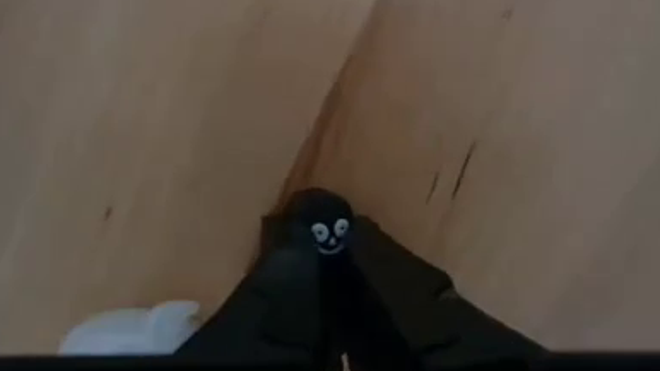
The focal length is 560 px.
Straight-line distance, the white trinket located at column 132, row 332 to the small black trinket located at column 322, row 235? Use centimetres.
approximately 4.1 cm
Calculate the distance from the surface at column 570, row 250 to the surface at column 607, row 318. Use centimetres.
approximately 1.7 cm
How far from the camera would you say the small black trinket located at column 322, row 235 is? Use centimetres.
approximately 9.6 cm
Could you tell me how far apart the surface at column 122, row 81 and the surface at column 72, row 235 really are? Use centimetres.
approximately 3.0 cm
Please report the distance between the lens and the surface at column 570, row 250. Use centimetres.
approximately 11.0 cm
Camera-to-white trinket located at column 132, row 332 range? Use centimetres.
approximately 10.3 cm
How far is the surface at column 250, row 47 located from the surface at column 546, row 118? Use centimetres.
approximately 5.6 cm
